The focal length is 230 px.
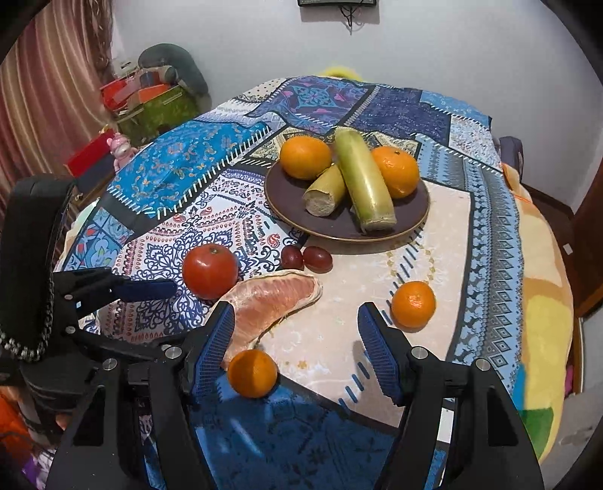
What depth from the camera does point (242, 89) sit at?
4.002 feet

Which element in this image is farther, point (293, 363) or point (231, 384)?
point (293, 363)

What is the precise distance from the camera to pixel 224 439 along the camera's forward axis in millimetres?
113

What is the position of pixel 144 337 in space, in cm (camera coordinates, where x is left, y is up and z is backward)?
(13.2, -7.6, -16.3)

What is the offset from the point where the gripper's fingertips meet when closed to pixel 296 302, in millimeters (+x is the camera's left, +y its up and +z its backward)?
(0, -4, -48)

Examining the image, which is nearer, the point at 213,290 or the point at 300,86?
the point at 213,290

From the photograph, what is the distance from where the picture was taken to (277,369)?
15.2 cm

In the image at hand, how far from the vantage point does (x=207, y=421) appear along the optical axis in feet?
0.40

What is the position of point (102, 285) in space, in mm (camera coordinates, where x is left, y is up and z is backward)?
(142, -27, -127)

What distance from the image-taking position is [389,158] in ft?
0.73

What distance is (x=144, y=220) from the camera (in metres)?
0.24

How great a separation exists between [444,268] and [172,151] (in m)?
0.42

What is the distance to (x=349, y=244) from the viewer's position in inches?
8.55

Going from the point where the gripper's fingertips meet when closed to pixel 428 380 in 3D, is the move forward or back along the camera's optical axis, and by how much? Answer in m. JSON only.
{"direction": "back", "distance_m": 0.071}

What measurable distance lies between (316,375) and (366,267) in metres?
0.10

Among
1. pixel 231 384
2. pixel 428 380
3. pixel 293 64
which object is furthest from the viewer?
pixel 293 64

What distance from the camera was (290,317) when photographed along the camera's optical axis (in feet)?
0.58

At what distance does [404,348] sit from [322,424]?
0.10 m

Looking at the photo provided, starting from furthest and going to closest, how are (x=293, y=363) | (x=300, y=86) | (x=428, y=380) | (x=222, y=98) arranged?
(x=222, y=98)
(x=300, y=86)
(x=293, y=363)
(x=428, y=380)

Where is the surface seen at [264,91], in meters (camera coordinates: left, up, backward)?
(0.075, 0.396, -0.483)

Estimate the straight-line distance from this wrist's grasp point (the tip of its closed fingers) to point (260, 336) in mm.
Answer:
55

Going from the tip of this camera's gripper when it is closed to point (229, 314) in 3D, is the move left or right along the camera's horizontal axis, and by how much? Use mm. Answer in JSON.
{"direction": "left", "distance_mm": 33}

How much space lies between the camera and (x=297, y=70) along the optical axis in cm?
104.9

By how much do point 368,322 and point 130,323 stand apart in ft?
0.67

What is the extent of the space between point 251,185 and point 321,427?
26.9cm

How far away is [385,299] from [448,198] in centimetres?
17.3

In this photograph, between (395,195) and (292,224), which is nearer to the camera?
(292,224)
